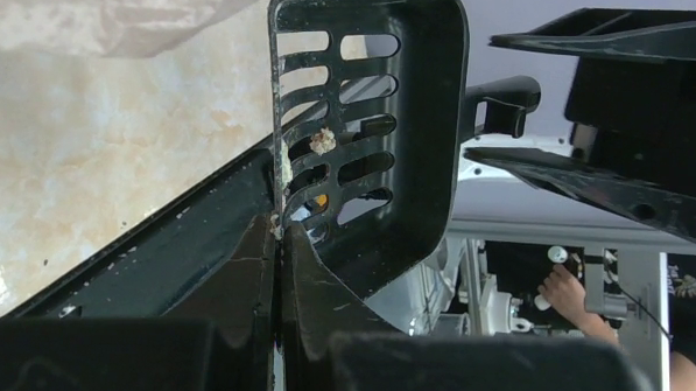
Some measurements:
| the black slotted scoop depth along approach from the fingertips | 2.0 inches. |
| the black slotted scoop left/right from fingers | 1.4 inches to the right. |
